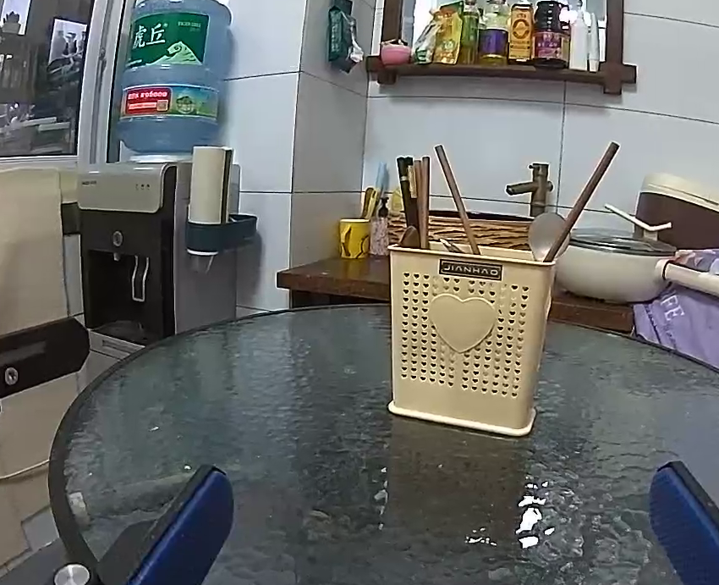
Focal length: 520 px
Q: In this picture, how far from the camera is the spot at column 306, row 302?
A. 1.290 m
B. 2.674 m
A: A. 1.290 m
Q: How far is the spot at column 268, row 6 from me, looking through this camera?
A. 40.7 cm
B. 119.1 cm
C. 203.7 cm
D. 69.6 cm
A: B. 119.1 cm
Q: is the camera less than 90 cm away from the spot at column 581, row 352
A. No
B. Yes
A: B. Yes
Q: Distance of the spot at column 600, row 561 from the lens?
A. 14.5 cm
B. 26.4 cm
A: B. 26.4 cm
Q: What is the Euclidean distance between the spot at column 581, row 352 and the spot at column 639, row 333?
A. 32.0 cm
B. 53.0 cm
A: A. 32.0 cm
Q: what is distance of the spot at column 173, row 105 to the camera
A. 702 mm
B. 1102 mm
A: B. 1102 mm
